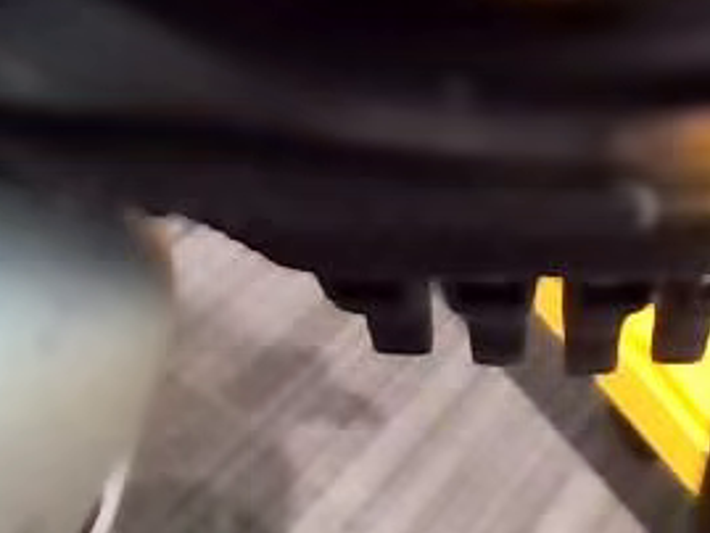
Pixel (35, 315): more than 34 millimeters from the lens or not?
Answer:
yep
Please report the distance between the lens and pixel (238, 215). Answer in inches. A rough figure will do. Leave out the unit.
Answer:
3
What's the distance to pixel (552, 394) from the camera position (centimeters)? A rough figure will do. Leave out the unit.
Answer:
73
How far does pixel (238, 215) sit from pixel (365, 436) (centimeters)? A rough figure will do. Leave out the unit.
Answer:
61
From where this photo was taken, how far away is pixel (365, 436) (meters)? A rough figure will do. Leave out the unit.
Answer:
0.66
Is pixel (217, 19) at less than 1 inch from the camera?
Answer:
nope
